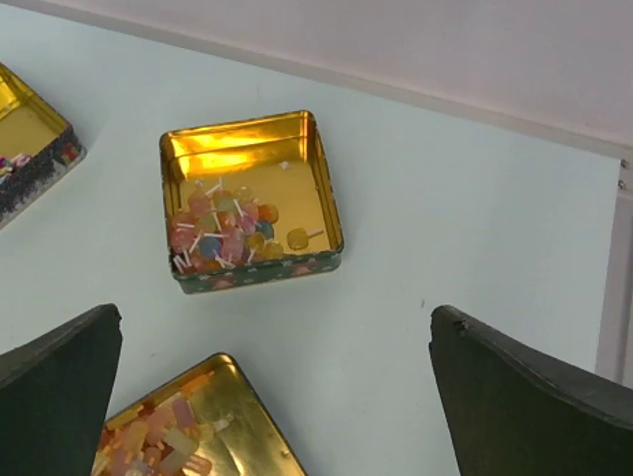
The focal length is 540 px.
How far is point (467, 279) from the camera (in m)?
0.556
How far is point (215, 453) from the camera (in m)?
0.489
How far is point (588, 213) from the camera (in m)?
0.582
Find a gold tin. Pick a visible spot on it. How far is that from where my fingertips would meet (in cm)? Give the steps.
Where the fingertips would meet: pixel (273, 315), depth ~ 14.9 cm
Gold tin: pixel (273, 155), depth ~ 61.4 cm
Forward = object depth - fingertip depth = 61.4 - 14.9 = 46.5 cm
Right of the fingertips ~ -0.4 cm
Down from the fingertips ~ -12.9 cm
Straight-line distance = sqrt(forward**2 + right**2 + down**2) = sqrt(46.5**2 + (-0.4)**2 + (-12.9)**2) = 48.3 cm
